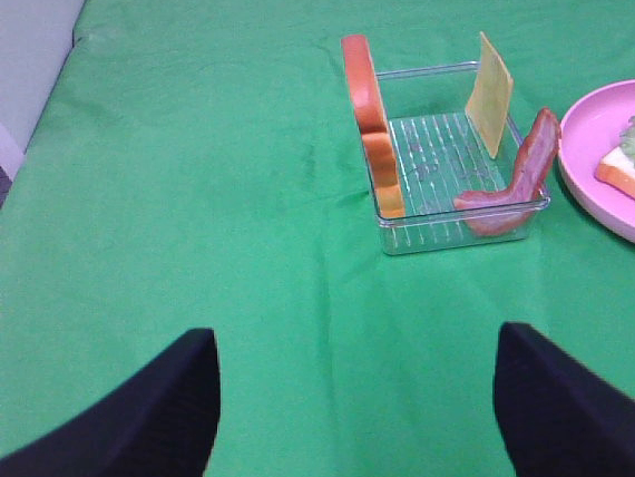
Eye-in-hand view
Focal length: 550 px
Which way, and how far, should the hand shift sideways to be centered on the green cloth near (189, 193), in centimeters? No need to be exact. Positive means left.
14
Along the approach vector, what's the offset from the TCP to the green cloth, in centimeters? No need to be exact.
38
